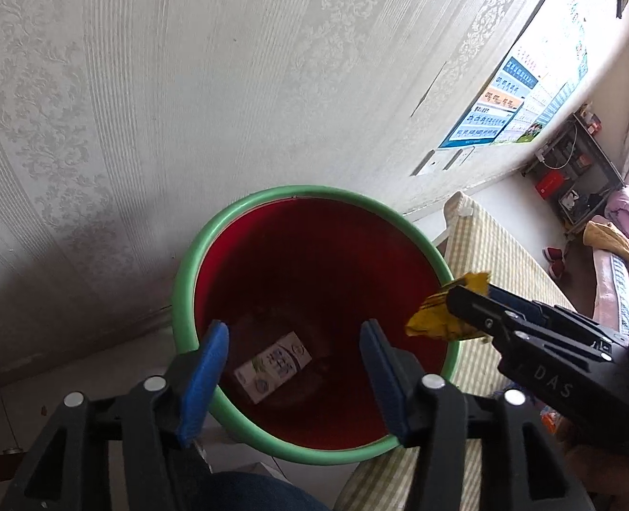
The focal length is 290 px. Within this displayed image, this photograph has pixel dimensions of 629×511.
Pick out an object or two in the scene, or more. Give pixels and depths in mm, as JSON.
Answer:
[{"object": "milk carton", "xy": [274, 367], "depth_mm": 379}]

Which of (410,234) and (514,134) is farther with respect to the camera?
(514,134)

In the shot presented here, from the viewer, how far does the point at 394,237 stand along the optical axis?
0.965 feet

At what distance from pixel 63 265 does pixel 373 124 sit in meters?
0.459

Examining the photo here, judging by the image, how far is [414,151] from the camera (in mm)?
552

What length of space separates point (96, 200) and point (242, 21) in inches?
8.46

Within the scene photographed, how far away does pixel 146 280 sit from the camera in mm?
411

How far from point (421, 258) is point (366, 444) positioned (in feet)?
0.595

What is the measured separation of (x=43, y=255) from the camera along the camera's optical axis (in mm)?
225

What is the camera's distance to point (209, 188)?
0.324 meters

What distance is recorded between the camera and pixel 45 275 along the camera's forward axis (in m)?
0.249

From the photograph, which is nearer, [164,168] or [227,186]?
[164,168]

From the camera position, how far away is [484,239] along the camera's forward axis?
385 mm

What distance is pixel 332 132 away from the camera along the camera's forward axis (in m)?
0.360

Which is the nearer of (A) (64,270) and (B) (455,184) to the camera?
(A) (64,270)

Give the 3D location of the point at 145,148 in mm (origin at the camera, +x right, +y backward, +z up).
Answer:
(-151, -221, 97)

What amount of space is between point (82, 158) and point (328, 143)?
11.76 inches

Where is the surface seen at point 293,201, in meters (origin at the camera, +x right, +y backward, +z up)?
(-0.020, -0.274, 0.051)
